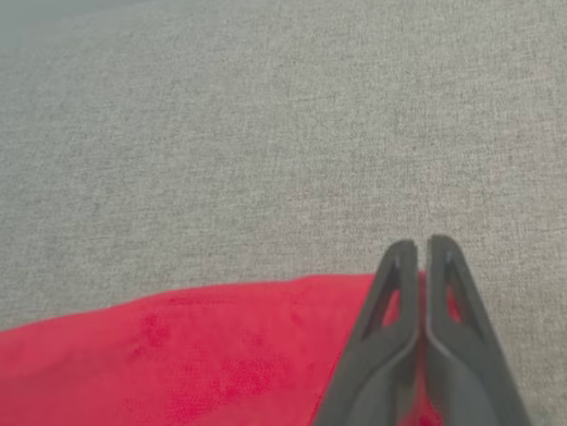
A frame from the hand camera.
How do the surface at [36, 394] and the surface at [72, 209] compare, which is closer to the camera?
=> The surface at [36, 394] is nearer.
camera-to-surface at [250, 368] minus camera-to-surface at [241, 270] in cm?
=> My estimate is -3.2 cm.
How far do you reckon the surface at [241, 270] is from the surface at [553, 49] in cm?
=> Around 14.7 cm.
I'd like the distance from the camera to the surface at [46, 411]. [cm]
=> That's 18.7 cm.
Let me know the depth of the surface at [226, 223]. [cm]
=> Roughly 21.2 cm from the viewpoint.
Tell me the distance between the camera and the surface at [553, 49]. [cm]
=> About 19.4 cm from the camera.
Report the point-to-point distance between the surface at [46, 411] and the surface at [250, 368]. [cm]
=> Somewhere around 6.7 cm.
